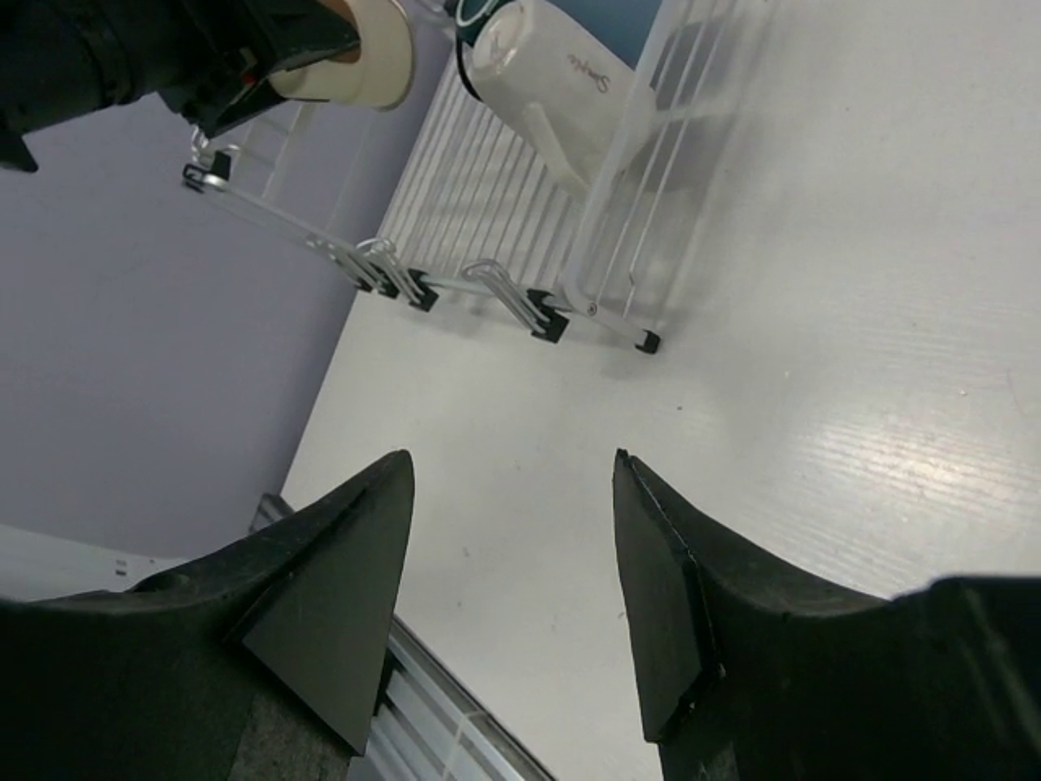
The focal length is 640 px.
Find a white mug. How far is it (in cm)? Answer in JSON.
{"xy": [544, 74], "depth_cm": 38.5}
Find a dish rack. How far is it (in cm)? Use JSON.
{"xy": [479, 223], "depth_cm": 65.9}
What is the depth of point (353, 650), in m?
0.10
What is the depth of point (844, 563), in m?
0.31
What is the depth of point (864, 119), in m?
0.38
